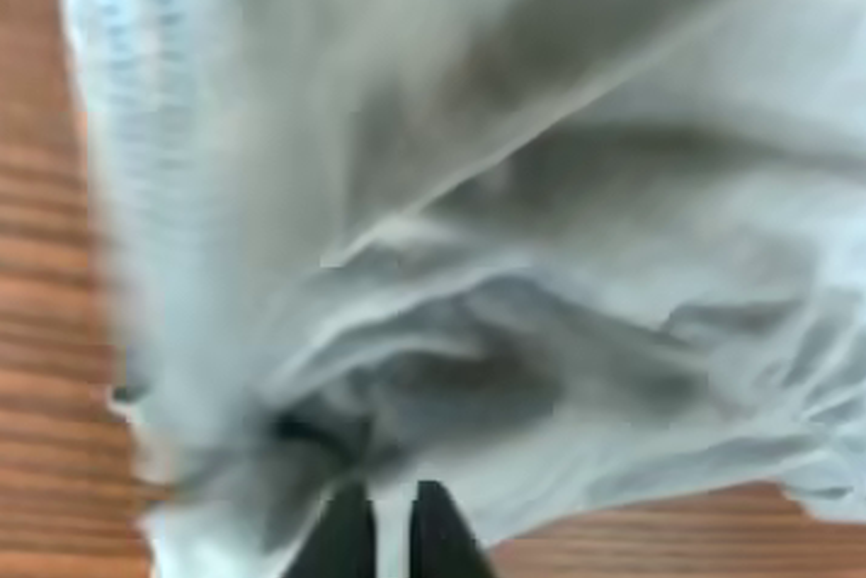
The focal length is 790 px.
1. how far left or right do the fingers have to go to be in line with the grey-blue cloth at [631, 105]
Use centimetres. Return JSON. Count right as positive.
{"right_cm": 4.2}
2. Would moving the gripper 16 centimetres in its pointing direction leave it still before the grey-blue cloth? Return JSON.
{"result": false}
